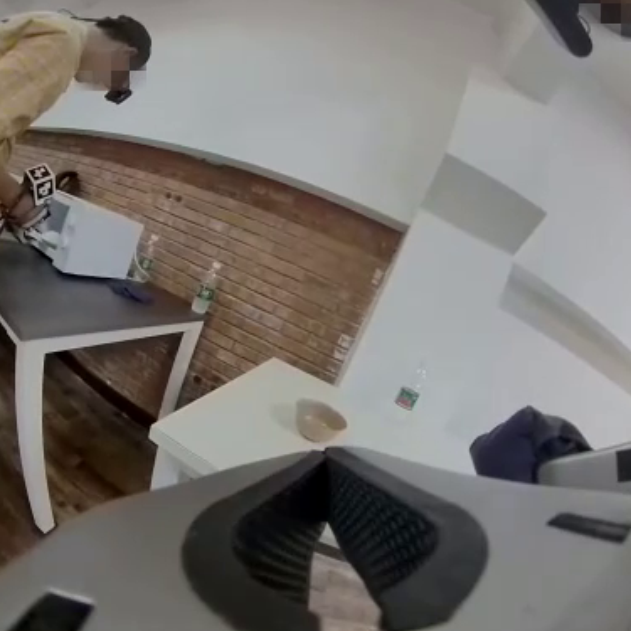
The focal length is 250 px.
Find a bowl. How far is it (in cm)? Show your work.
Location: (320, 424)
Opposite edges: (298, 401), (333, 437)
Span in pixels = √((333 − 298)² + (437 − 401)²) = 50 px
Physical span ≈ 10.1 cm
Depth = focal length × physical span / span in pixels = 250 × 10.1 / 50 = 50.5 cm
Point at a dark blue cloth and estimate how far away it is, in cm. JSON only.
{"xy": [529, 440], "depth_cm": 12.3}
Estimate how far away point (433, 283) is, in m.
0.798
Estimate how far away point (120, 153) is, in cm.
109.0
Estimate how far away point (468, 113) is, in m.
0.599
